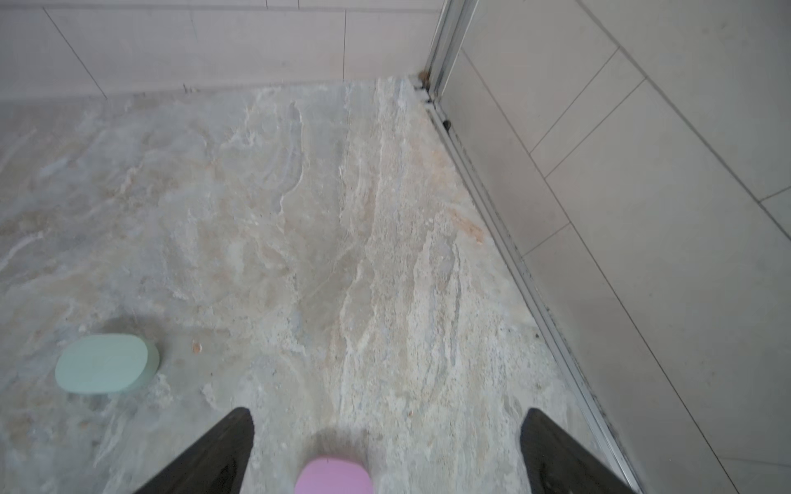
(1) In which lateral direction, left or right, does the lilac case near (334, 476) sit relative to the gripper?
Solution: Left.
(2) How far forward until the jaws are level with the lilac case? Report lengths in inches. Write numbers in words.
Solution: Three inches.
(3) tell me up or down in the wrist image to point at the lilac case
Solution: Down.
